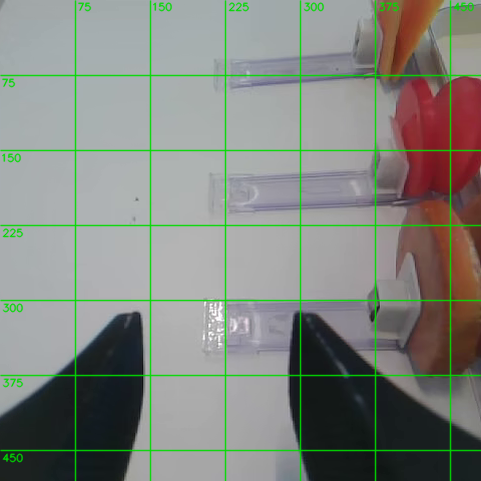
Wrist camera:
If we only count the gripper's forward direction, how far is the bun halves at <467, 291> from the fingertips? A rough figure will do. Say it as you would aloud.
ninety-seven millimetres
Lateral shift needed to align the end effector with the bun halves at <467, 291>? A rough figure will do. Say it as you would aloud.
right one hundred eighteen millimetres
